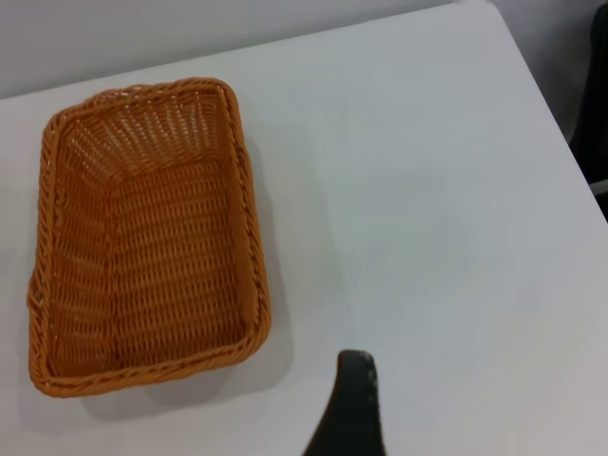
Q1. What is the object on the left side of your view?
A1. A woven basket

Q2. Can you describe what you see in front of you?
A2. I'm looking at a plain white surface with an empty, brown woven basket resting on it. A dark, blurry shape pokes in from the bottom of the view, and there's a dark area past the surface's edge at the upper right.

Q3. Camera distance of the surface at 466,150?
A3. I'd estimate 0.611 m.

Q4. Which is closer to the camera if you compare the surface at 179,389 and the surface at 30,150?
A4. The surface at 179,389 is nearer.

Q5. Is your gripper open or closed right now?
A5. I can't tell from this view

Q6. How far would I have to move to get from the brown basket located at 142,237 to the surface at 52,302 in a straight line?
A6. About 0.124 m, straight-line.

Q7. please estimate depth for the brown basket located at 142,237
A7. The depth is 0.594 m.

